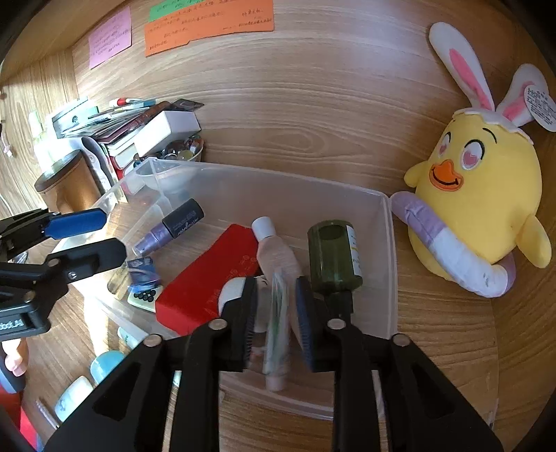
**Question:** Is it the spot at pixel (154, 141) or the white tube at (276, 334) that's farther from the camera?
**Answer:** the spot at pixel (154, 141)

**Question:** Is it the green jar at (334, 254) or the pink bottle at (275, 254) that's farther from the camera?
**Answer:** the pink bottle

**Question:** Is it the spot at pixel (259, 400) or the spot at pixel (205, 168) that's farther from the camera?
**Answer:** the spot at pixel (205, 168)

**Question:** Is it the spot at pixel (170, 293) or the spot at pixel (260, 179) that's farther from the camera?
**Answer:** the spot at pixel (260, 179)

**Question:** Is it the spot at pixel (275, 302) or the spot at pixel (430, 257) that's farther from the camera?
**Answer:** the spot at pixel (430, 257)

